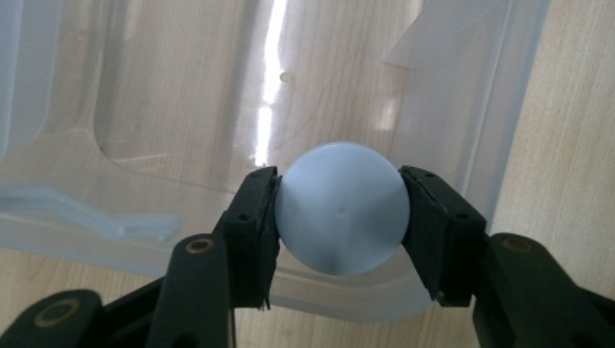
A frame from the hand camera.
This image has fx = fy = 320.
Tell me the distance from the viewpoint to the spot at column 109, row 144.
18.6 cm.

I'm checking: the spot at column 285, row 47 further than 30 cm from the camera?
No.

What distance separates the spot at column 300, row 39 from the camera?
17.8 cm.

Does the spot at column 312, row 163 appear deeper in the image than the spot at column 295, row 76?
No.

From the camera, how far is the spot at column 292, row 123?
18.2 cm.

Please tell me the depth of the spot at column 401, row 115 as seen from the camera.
18.1 cm.

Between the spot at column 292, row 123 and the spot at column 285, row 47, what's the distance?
4.3 cm.

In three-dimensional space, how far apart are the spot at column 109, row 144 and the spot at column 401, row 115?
17.2 cm.

